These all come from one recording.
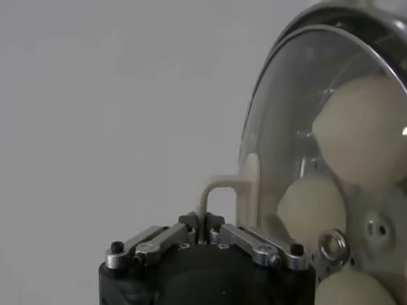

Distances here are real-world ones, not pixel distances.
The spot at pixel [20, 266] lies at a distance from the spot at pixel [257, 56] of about 64 cm.
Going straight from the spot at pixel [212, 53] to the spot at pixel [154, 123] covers 19 cm.
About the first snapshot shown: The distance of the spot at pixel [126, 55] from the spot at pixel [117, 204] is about 30 cm.
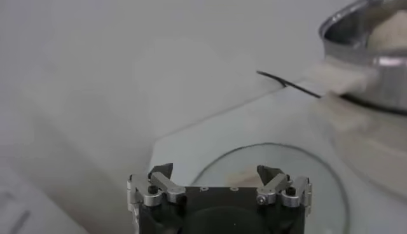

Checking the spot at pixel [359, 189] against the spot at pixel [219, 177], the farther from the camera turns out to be the spot at pixel [219, 177].
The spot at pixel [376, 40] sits 32 cm from the camera.
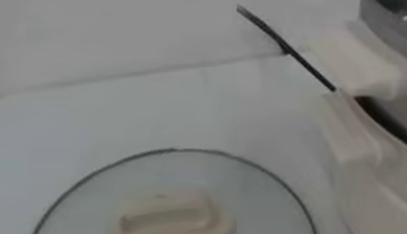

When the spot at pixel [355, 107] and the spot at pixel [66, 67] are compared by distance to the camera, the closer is the spot at pixel [355, 107].
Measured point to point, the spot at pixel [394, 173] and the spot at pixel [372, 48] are 10 cm apart.
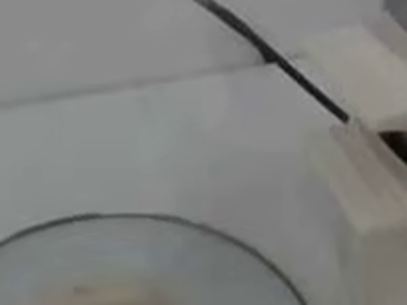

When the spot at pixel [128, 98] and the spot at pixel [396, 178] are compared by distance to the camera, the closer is the spot at pixel [396, 178].
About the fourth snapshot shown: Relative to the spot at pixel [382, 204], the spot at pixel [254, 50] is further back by 36 cm.
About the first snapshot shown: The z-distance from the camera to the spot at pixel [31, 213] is 51 cm.
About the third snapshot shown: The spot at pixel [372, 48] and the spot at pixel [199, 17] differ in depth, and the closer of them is the spot at pixel [372, 48].
